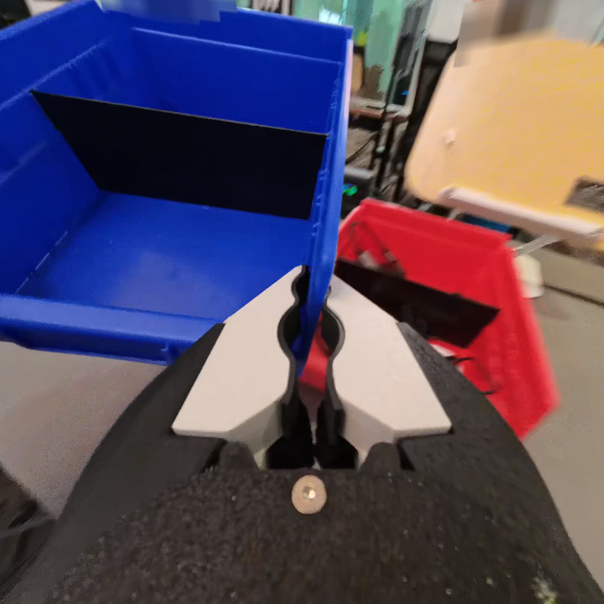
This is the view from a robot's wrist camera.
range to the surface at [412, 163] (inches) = 17.4
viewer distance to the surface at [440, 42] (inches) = 51.1
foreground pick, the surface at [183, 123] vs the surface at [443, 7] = surface at [183, 123]
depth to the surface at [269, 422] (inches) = 2.7
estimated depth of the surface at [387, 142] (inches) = 94.5
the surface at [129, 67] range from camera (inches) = 10.5
